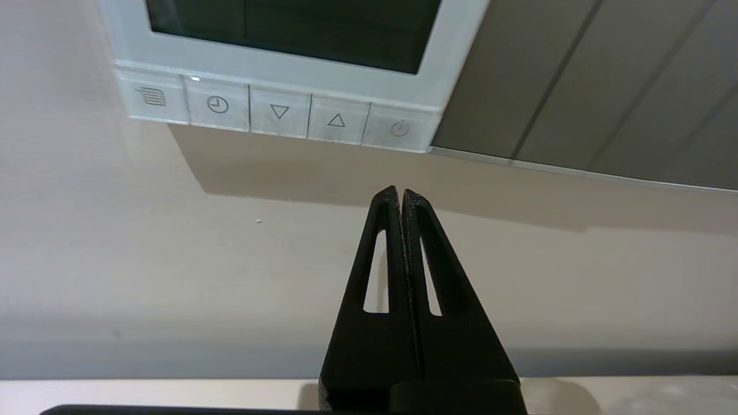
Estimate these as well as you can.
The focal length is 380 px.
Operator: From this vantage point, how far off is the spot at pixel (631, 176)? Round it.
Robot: Its depth is about 0.13 meters.
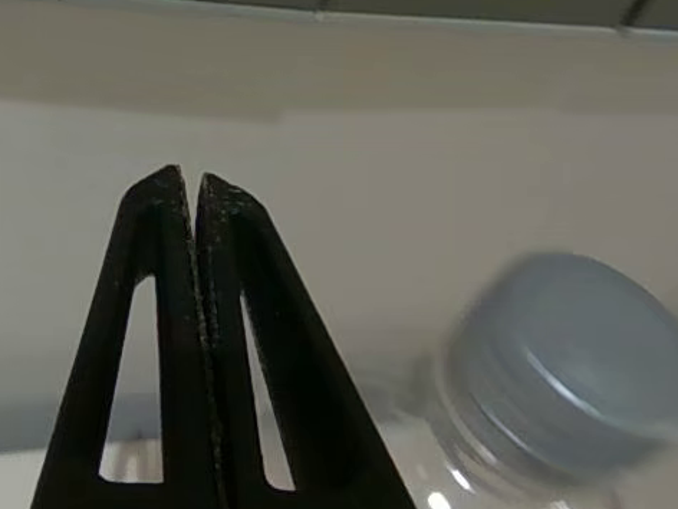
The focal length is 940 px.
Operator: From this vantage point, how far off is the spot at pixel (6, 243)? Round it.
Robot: Its depth is about 0.25 meters.
